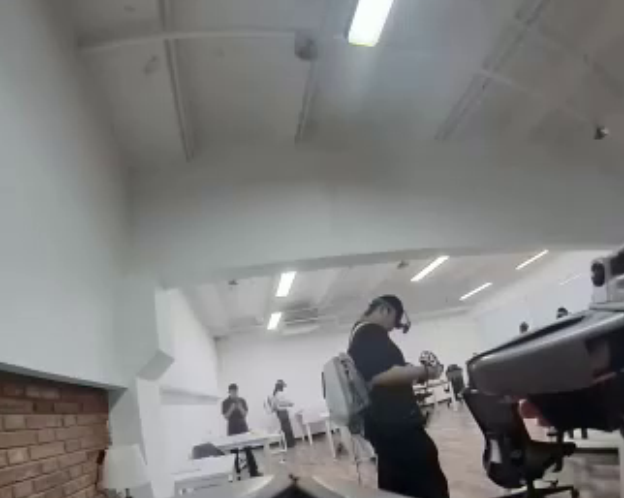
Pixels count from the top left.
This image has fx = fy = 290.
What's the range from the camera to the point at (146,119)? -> 1.76 m
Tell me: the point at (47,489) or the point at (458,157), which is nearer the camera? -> the point at (47,489)
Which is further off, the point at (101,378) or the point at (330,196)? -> the point at (330,196)
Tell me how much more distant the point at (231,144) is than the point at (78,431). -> 1.45 m
